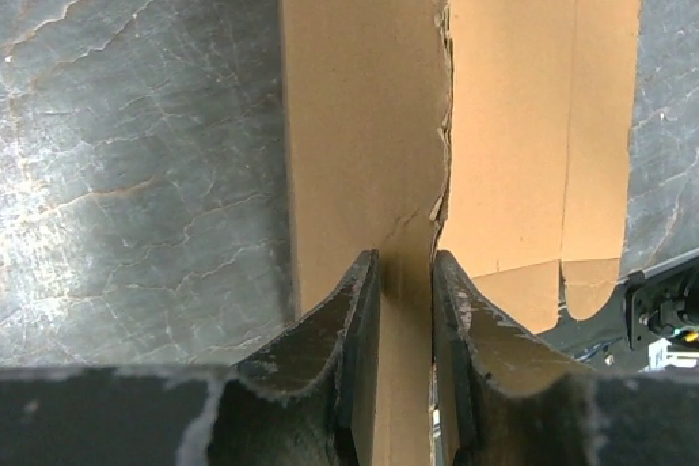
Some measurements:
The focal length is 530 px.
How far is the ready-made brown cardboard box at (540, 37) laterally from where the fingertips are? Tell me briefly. Just about 10.8cm right.
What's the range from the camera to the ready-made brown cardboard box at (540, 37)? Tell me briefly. It's about 41.2cm away.
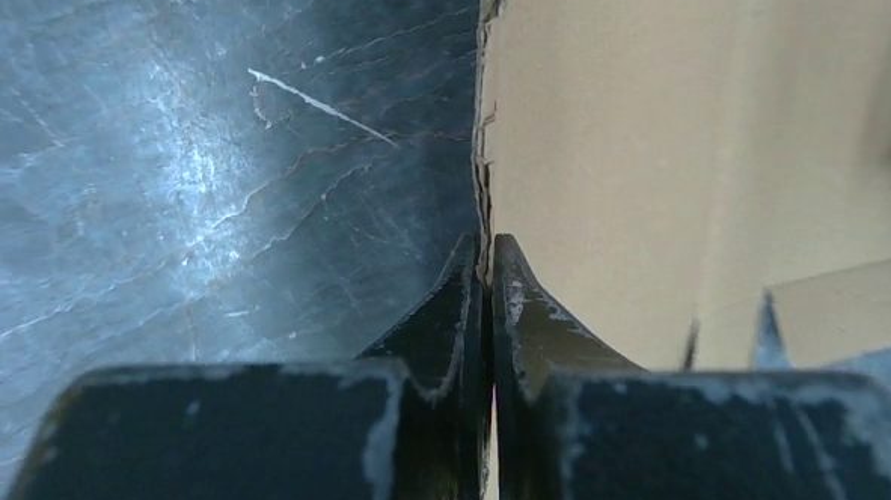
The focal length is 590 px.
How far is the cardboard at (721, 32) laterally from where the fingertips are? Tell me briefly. Just about 12.0cm right.
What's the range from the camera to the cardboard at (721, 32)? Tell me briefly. It's about 29.6cm away.
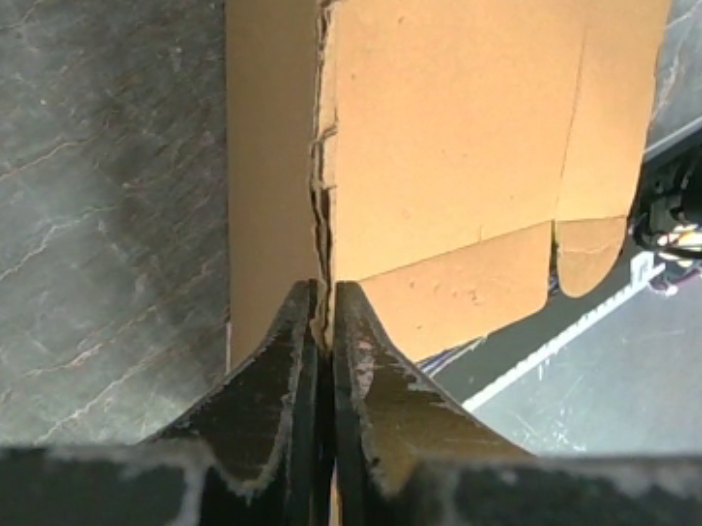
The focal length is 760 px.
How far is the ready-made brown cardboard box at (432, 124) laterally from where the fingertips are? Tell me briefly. Just about 5.9cm right.
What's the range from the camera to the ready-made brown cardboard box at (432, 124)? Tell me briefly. It's about 40.8cm away.
